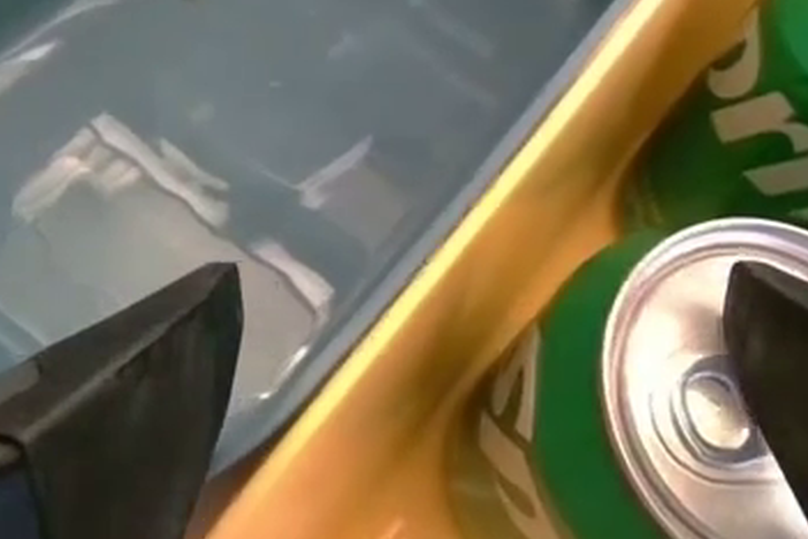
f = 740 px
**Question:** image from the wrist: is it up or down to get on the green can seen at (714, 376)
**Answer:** down

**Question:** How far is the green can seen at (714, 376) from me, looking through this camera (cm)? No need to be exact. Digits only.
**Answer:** 11

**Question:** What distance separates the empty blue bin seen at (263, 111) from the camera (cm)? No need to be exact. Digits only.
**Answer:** 26

